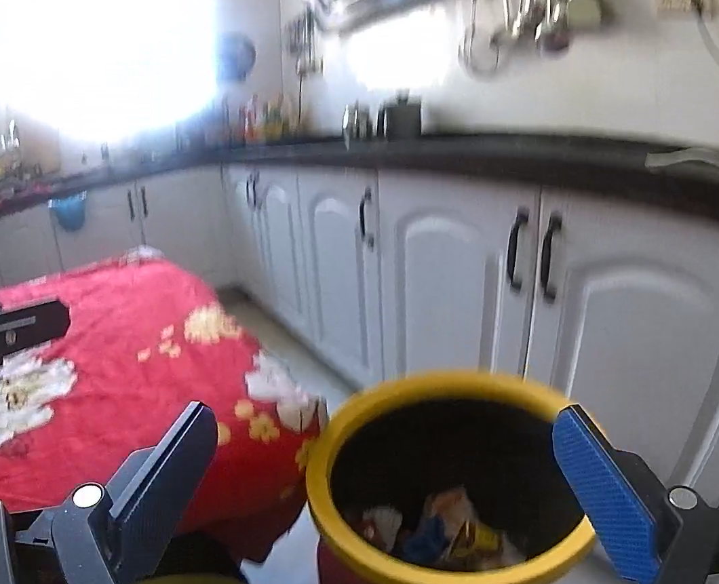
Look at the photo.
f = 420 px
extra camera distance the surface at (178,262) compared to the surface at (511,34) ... 32.0 in
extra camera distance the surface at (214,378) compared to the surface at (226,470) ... 3.2 in
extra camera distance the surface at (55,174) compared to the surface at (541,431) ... 54.9 in
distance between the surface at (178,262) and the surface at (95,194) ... 20.5 in
